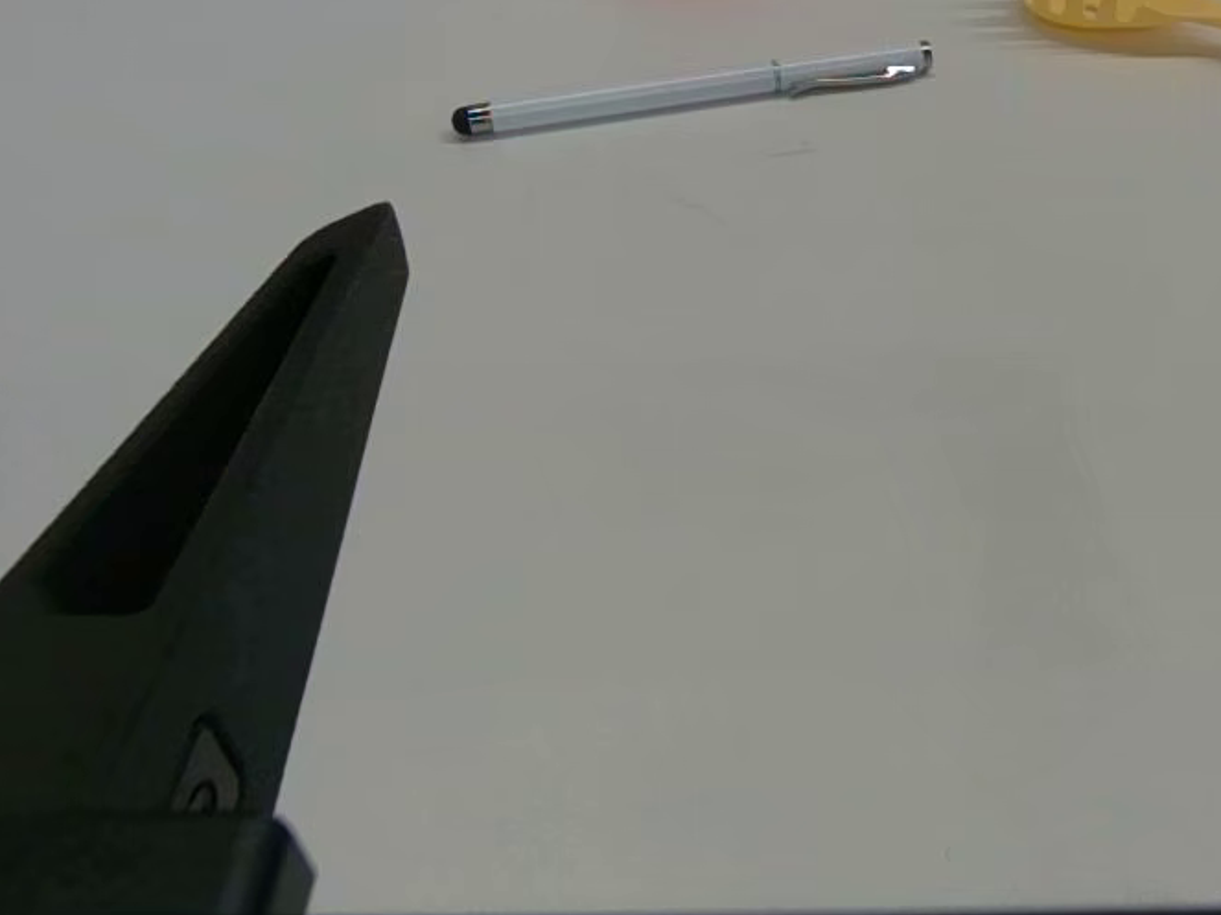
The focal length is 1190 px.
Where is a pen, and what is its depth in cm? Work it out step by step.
Location: (877, 67)
Edges: (451, 124), (931, 58)
Span in the image = √((931 − 451)² + (124 − 58)²) = 485 px
Real span ≈ 14.1 cm
Depth = focal length × real span / span in the image = 1190 × 14.1 / 485 = 34.6 cm
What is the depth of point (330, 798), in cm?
19.3
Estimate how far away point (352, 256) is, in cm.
10.8
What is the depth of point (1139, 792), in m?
0.191
